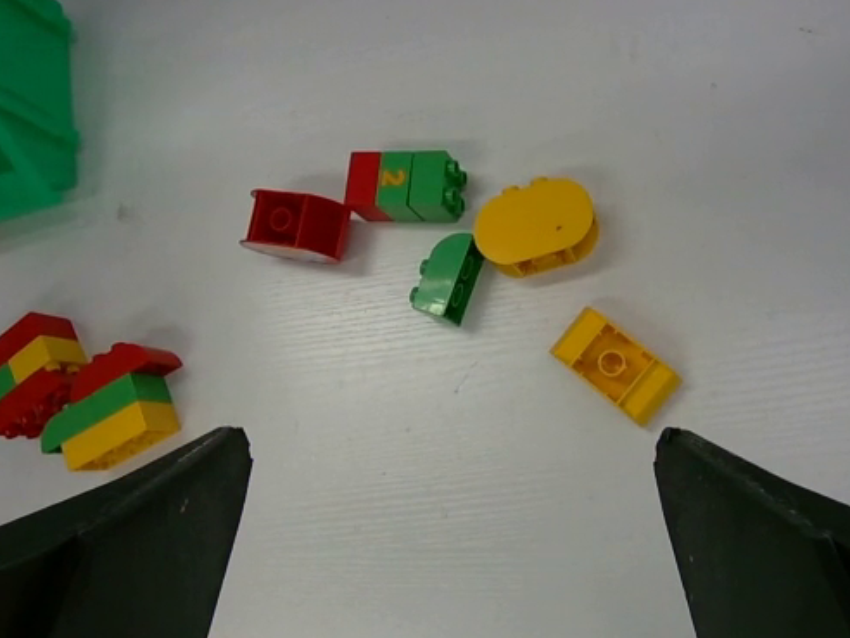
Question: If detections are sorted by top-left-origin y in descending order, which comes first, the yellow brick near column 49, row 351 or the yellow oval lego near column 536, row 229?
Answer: the yellow brick

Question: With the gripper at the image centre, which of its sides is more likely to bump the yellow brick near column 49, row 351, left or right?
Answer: left

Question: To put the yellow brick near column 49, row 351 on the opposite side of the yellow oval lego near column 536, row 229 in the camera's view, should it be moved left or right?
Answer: right

